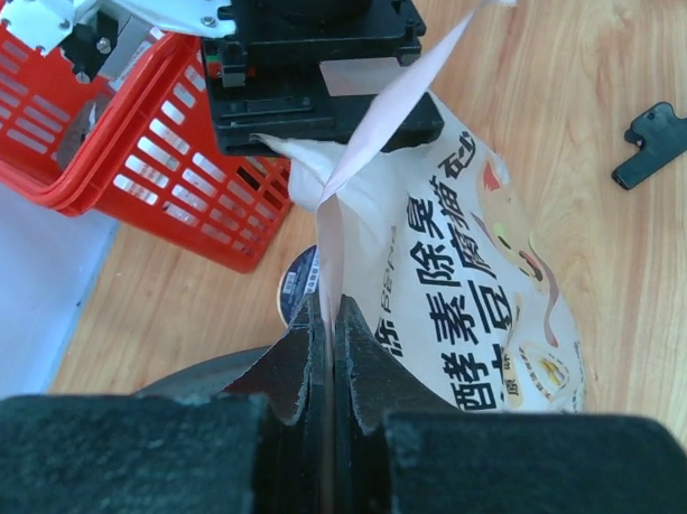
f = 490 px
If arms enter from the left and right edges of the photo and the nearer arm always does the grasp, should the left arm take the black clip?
no
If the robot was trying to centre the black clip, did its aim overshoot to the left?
yes
